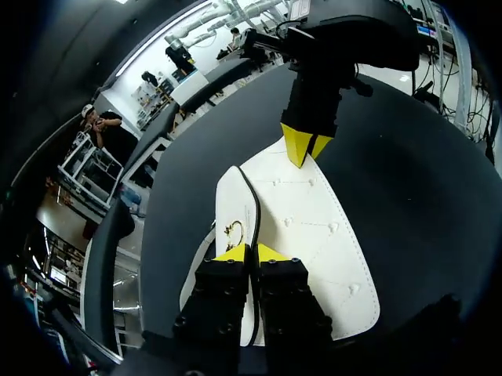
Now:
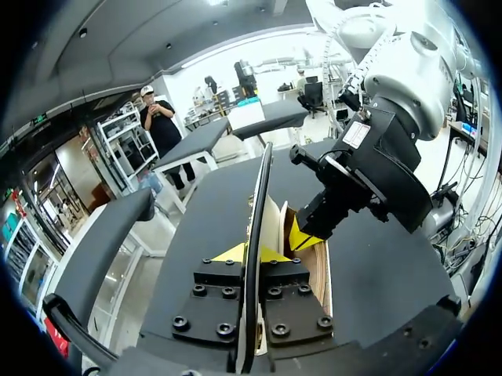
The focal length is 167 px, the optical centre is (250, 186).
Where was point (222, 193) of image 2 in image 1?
[179, 159]
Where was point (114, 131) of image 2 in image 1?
[75, 166]
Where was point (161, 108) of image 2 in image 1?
[107, 121]
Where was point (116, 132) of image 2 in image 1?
[78, 166]
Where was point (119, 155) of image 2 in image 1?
[89, 186]
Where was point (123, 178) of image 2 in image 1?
[102, 206]
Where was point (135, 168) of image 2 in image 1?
[109, 191]
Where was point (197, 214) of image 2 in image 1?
[159, 194]
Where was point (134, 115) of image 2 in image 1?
[88, 142]
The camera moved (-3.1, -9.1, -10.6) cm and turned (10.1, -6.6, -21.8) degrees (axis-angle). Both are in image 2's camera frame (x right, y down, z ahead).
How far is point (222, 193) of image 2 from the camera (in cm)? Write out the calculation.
Match in image 1: (179, 159)
Lens distortion: too large to triangulate
Depth by eye ≈ 63.7 cm
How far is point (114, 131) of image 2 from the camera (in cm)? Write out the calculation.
Match in image 1: (75, 166)
Lens distortion: too large to triangulate
Depth by eye ≈ 248.1 cm
